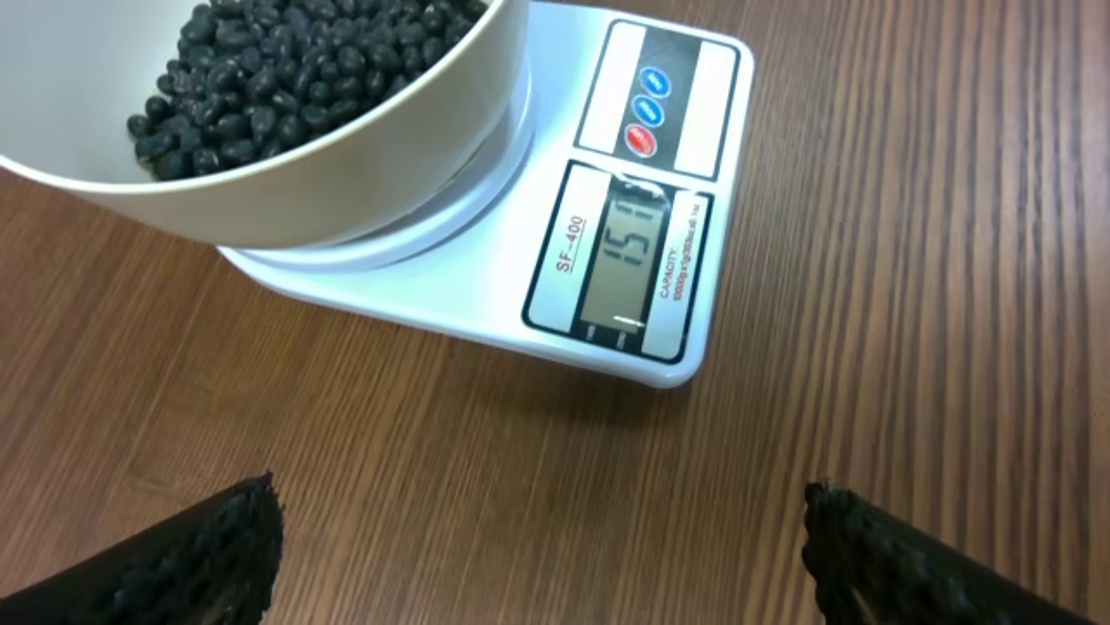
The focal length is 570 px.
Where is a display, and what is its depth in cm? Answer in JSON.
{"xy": [621, 263], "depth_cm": 19.9}
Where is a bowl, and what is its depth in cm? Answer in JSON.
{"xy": [87, 51], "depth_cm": 19.0}
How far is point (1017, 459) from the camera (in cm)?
18.3
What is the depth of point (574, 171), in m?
0.211
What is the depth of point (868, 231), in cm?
21.5
